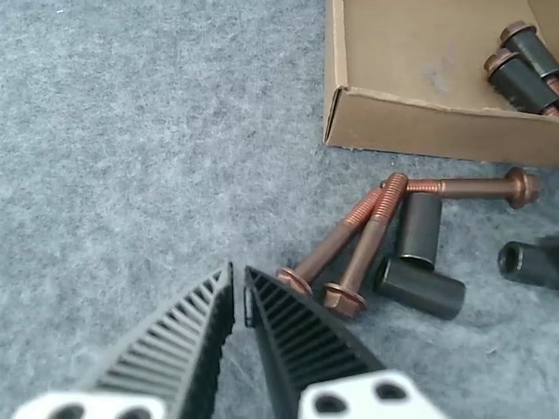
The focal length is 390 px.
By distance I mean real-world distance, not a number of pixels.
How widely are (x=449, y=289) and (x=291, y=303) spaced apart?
0.08 m

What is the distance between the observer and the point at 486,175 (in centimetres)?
19.5

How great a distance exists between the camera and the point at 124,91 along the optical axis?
0.23 m

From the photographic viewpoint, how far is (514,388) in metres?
0.15

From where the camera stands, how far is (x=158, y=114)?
0.712 ft

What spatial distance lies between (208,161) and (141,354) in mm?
127

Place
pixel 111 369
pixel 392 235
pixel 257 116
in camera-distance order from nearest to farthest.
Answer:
pixel 111 369 < pixel 392 235 < pixel 257 116

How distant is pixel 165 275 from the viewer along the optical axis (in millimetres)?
173

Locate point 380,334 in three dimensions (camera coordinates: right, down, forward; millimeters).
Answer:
(41, 50, 160)

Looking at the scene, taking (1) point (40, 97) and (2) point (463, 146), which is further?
(1) point (40, 97)

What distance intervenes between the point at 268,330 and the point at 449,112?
125 millimetres

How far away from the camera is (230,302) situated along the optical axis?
0.12 metres

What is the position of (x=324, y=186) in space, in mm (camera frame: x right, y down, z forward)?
(23, -12, 193)

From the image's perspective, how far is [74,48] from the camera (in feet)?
0.81

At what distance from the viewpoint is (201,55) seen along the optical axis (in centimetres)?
23.9

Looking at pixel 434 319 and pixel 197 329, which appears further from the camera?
pixel 434 319

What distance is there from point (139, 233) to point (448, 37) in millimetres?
214

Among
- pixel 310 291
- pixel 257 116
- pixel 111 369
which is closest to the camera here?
pixel 111 369

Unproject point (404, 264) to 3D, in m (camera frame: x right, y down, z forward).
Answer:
(0.051, 0.021, 0.160)

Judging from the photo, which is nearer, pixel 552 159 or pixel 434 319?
pixel 434 319

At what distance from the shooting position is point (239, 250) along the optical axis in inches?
7.00

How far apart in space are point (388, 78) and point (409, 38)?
0.04 m

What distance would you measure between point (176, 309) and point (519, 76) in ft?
0.70
